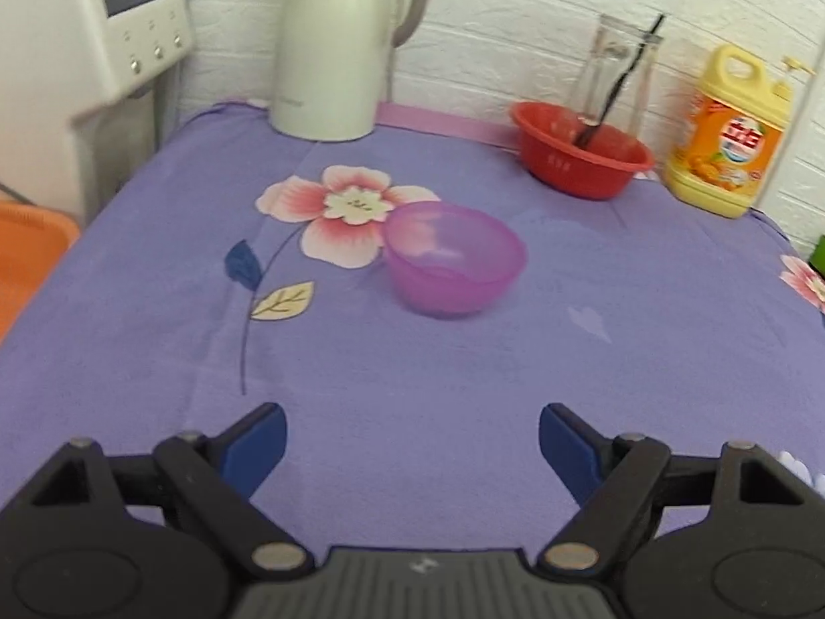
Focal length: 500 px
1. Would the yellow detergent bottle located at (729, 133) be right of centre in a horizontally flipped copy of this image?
No
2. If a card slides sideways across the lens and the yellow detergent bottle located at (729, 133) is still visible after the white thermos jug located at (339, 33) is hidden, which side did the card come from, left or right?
Left
